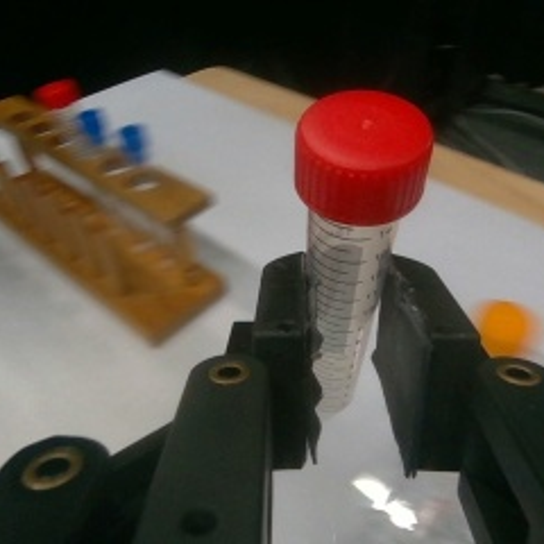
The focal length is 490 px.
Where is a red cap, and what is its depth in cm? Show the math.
Location: (366, 132)
Opposite edges: (295, 158), (429, 158)
Size in the image = 429 - 295 = 134 px
Actual size: about 1.7 cm
Depth = focal length * actual size / size in the image = 490 * 1.7 / 134 = 6.2 cm
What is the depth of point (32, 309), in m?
0.35
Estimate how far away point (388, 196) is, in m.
0.06
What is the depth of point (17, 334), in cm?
33.1
